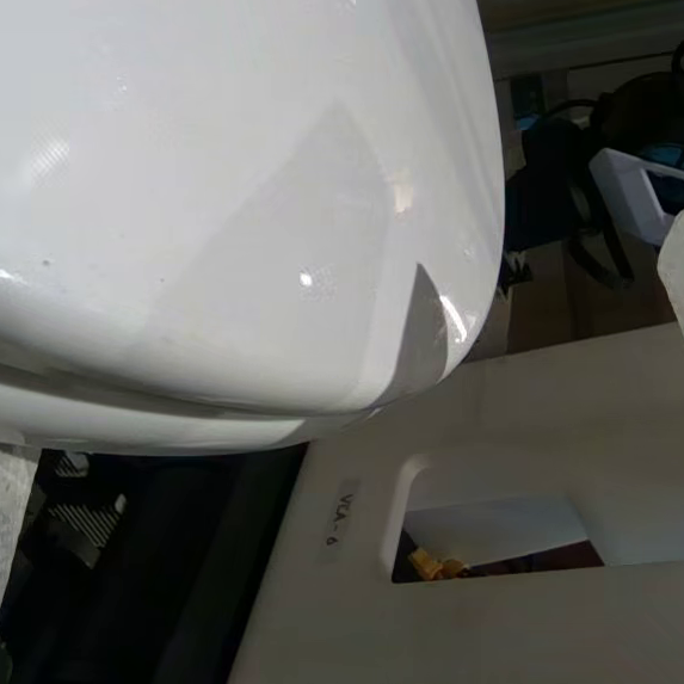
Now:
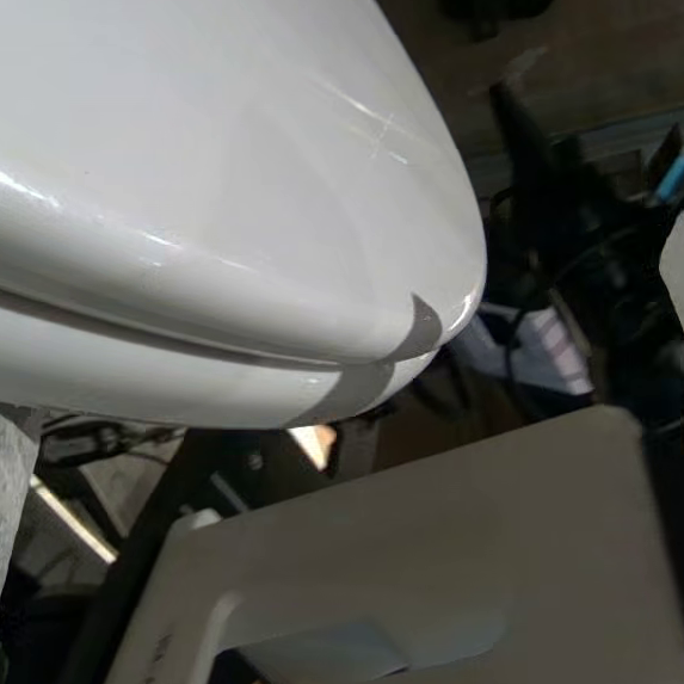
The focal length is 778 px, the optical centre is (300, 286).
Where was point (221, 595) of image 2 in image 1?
[408, 457]
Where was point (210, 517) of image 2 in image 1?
hidden
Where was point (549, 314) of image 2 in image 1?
out of view
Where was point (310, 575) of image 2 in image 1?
[514, 444]
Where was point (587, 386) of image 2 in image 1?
out of view
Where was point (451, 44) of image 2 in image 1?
out of view
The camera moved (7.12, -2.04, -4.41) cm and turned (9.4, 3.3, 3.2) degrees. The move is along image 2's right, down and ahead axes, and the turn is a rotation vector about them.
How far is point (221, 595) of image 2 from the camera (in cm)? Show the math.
In image 1: (408, 457)
Lens distortion: small
Corrected for the turn = (408, 457) rotated by (-9.4, -3.3, -3.2) degrees = (380, 590)
Parallax in x = 380 − 221 = 159 px
Pixels from centre = 380 − 300 = 80 px
Depth = (focal length × move right − pixels from centre × move ahead) / parallax = (778 × 7.12 − 80 × (-4.41)) / 159 = (5539.36 − (-352.8)) / 159 = 5892.16 / 159 = 37.1 cm
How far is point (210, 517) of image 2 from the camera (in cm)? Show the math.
In image 1: hidden, so can't triangulate
Depth ≈ 44.3 cm
